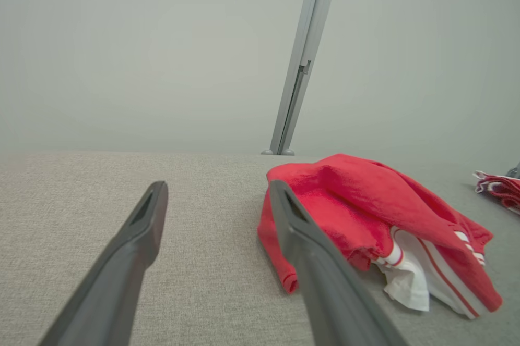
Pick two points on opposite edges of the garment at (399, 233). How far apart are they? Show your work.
Actual span ≈ 21.0 cm
Edge pixels: (294, 163), (501, 301)
Span in pixels = √((501 − 294)² + (301 − 163)²) = 249 px
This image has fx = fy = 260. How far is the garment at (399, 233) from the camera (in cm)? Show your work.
Depth = focal length × actual span / span in pixels = 260 × 21.0 / 249 = 21.9 cm
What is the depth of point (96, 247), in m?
0.243
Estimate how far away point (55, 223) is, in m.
0.265
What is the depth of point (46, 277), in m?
0.211
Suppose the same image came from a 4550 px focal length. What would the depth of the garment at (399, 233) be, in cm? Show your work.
Depth = focal length × actual span / span in pixels = 4550 × 21.0 / 249 = 383.7 cm
